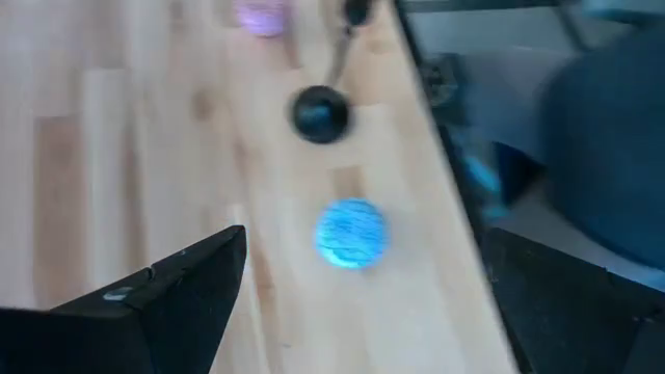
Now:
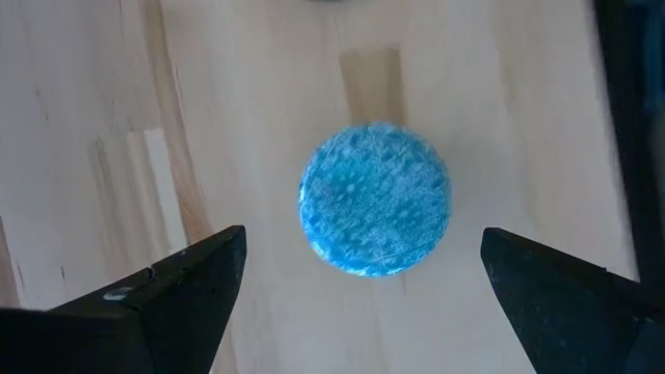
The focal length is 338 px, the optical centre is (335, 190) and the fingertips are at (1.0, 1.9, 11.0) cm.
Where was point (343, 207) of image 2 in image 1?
[340, 233]
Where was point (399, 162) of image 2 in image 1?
[363, 213]
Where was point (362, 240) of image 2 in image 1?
[350, 248]
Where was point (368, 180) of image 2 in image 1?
[350, 221]
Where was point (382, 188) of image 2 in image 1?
[358, 225]
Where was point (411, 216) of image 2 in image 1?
[372, 237]
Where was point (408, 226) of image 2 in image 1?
[371, 242]
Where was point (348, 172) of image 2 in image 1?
[341, 218]
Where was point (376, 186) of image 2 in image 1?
[355, 224]
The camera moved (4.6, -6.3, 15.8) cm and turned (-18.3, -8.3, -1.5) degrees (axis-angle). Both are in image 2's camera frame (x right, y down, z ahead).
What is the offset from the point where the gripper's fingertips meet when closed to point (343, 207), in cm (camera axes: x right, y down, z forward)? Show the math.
Match in image 1: (340, 233)
Lens distortion: small
With the camera's turn undone = (340, 233) rotated by (18.3, 8.3, 1.5) degrees = (390, 124)
Parallax in y = 124 − 207 = -83 px
Pixels from centre = 124 − 190 = -66 px
Depth = (focal length × move down − pixels from centre × move ahead) ÷ parallax = (338 × (-6.3) − (-66) × 15.8) ÷ (-83) = (-2129.4 − (-1042.8)) ÷ (-83) = -1086.6 ÷ (-83) = 13.1 cm
Right of the camera = (x − centre x) × depth ÷ focal length = (343 − 335) × 13.1 ÷ 338 = 0.3 cm
Down from the camera = (y − centre y) × depth ÷ focal length = (207 − 190) × 13.1 ÷ 338 = 0.7 cm
From the fingertips = (right, down, depth) − fingertips = (0.3, 0.7, 13.1) − (1.0, 1.9, 11.0) = (-0.7, -1.2, 2.1) cm
Would the fingertips close on that exact spot? no
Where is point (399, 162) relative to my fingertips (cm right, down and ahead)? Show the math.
Match in image 1: (363, 213)
Lens distortion: small
With the camera's turn undone = (363, 213) rotated by (18.3, 8.3, 1.5) degrees = (416, 104)
Parallax in y = 104 − 162 = -58 px
Pixels from centre = 104 − 190 = -86 px
Depth = (focal length × move down − pixels from centre × move ahead) ÷ parallax = (338 × (-6.3) − (-86) × 15.8) ÷ (-58) = (-2129.4 − (-1358.8)) ÷ (-58) = -770.6 ÷ (-58) = 13.3 cm
Right of the camera = (x − centre x) × depth ÷ focal length = (399 − 335) × 13.3 ÷ 338 = 2.5 cm
Down from the camera = (y − centre y) × depth ÷ focal length = (162 − 190) × 13.3 ÷ 338 = -1.1 cm
From the fingertips = (right, down, depth) − fingertips = (2.5, -1.1, 13.3) − (1.0, 1.9, 11.0) = (1.5, -3.0, 2.3) cm
Would the fingertips close on that exact spot? no
